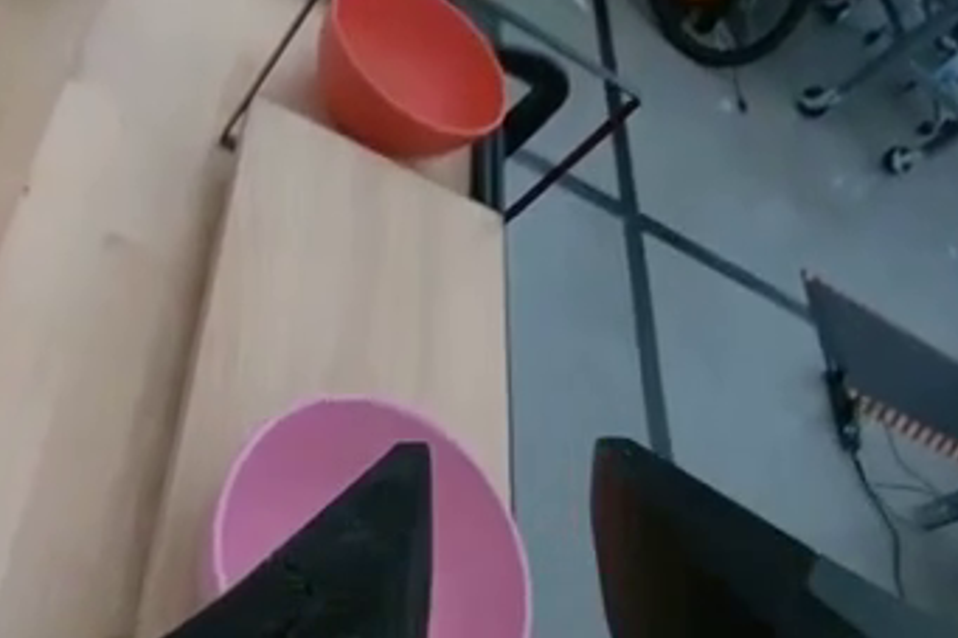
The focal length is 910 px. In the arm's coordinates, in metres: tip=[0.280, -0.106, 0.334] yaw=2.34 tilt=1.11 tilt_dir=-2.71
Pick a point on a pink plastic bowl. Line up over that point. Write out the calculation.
Pink plastic bowl: pixel (318, 445)
Going straight down, the gripper lands: below the picture
Offset right in the picture ≈ 0.094 m
Offset up in the picture ≈ 0.149 m
Picture right, in the arm's axes = (cos(yaw), sin(yaw)) = (cos(2.34), sin(2.34)) = (-0.696, 0.718)
Picture up, in the arm's axes = (-sin(yaw), cos(yaw)) = (-0.718, -0.696)
Move = offset right × picture right + offset up × picture up = 0.094 × (-0.696, 0.718) + 0.149 × (-0.718, -0.696) = (-0.172, -0.036) m
New position = tip + move = (0.280, -0.106) + (-0.172, -0.036) = (0.108, -0.142) m
Length of the move = √((-0.172)² + (-0.036)²) = 0.176 m
Lined up to begin with (within 0.02 m)? 0.176 ≥ 0.02, so no
